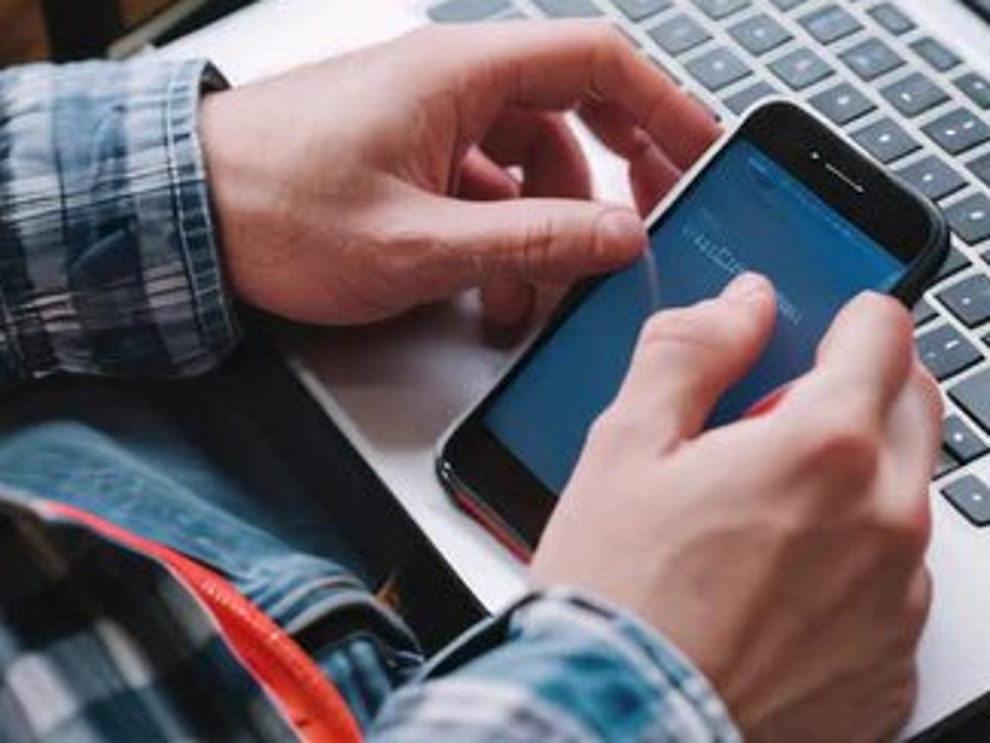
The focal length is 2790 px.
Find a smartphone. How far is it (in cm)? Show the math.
Position in the image: (686, 260)
Opposite edges: (449, 485), (881, 169)
Size in the image = √((881 - 449)² + (485 - 169)²) = 535 px
Physical size ≈ 14.3 cm
Depth = focal length · physical size / size in the image = 2790 · 14.3 / 535 = 74.6 cm
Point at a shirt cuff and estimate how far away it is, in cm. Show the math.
Position in the image: (105, 220)
Opposite edges: (83, 65), (126, 376)
Size in the image = √((126 - 83)² + (376 - 65)²) = 314 px
Physical size ≈ 8.7 cm
Depth = focal length · physical size / size in the image = 2790 · 8.7 / 314 = 77.3 cm
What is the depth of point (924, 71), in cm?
83.5
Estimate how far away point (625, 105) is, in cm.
77.8
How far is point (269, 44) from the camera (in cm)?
86.8
